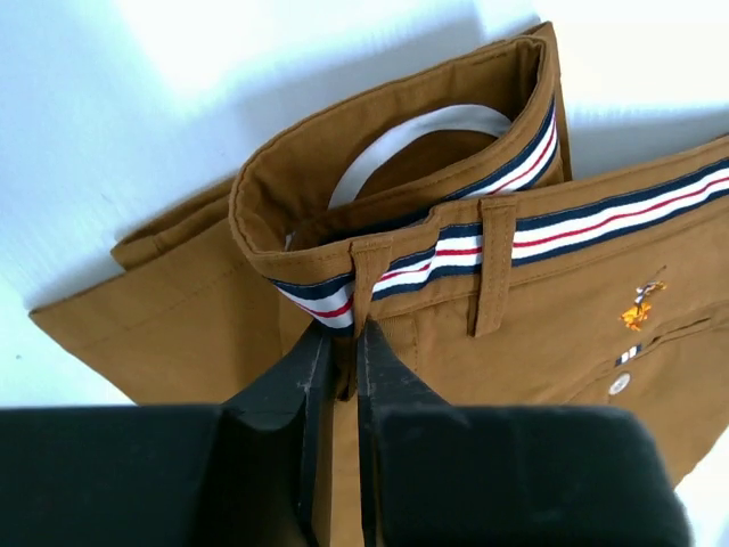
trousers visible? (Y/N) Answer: Y
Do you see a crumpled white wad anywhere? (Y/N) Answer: N
